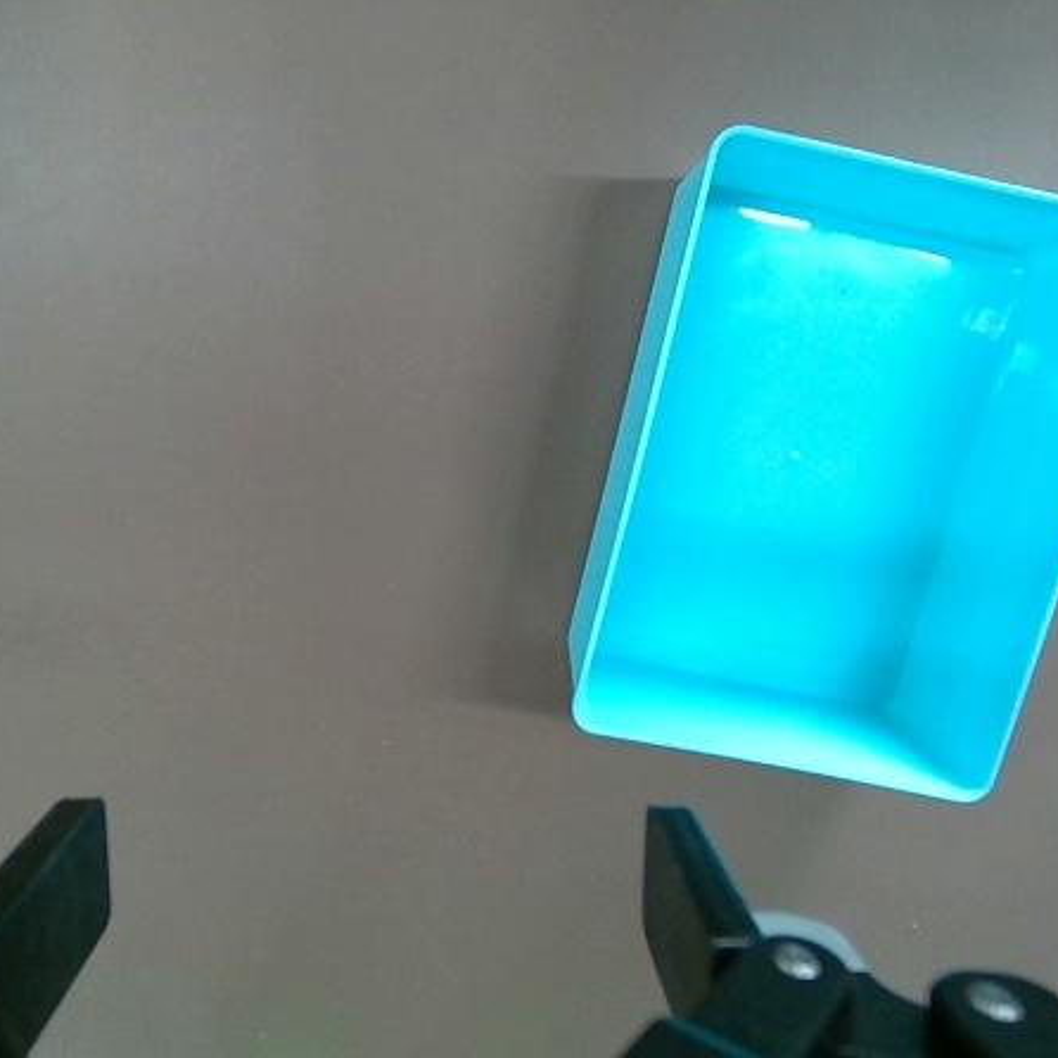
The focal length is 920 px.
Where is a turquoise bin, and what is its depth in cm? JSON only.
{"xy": [890, 359], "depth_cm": 56.2}
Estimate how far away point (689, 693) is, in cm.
56.7
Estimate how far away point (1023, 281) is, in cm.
55.0
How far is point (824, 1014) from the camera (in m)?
0.096
